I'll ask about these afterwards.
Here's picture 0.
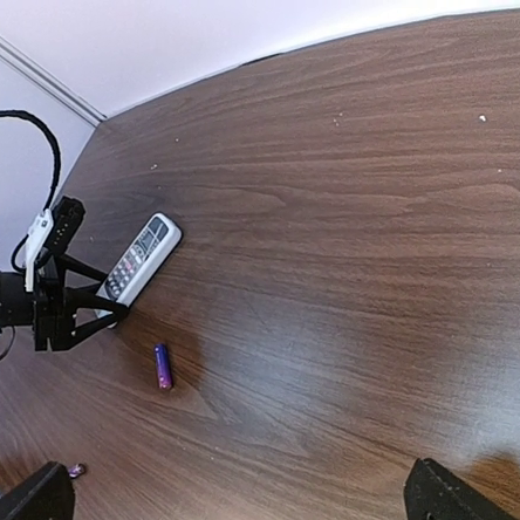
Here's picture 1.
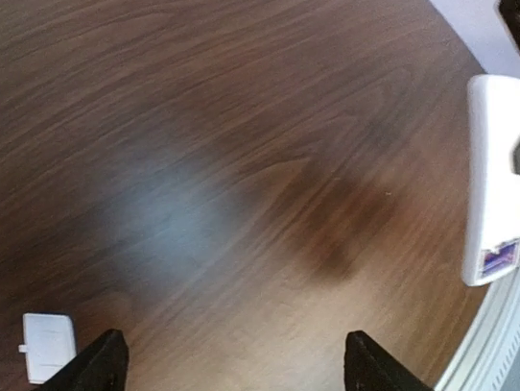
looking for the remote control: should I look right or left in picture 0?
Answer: left
